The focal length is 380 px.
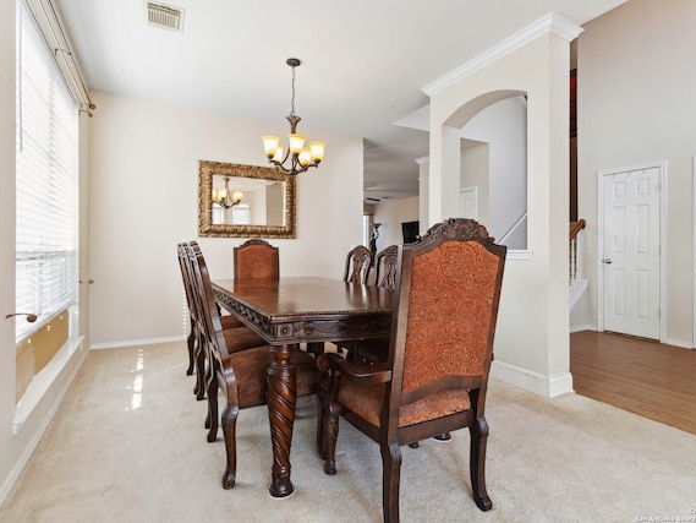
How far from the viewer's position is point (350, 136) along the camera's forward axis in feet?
17.4

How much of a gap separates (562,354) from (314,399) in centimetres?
177

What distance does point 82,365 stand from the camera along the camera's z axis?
10.7 feet

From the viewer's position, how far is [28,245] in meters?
2.15

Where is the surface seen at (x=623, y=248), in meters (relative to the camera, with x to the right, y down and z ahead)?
(3.30, -0.16, 4.54)

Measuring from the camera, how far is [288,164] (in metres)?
4.84

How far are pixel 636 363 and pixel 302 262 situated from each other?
12.0 ft

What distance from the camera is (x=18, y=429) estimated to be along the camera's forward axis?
1694 millimetres

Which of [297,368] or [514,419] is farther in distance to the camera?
[514,419]

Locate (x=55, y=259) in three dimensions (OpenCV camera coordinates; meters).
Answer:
(-2.06, -0.02, 2.68)

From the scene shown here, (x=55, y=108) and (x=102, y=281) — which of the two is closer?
(x=55, y=108)

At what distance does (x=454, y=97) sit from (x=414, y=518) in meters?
3.30

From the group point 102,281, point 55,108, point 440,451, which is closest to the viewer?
point 440,451

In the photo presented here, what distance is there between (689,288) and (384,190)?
694 centimetres

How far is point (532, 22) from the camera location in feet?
8.72

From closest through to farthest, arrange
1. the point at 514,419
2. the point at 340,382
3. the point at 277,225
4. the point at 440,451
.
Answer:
the point at 340,382 < the point at 440,451 < the point at 514,419 < the point at 277,225

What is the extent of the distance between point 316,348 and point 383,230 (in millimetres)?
9645

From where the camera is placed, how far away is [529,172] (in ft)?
9.17

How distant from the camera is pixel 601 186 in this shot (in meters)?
4.74

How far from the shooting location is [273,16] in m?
2.61

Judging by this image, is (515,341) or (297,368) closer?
(297,368)

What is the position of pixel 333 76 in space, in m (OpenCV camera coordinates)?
(-0.14, -1.71, 3.51)

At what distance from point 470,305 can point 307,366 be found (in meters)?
0.83
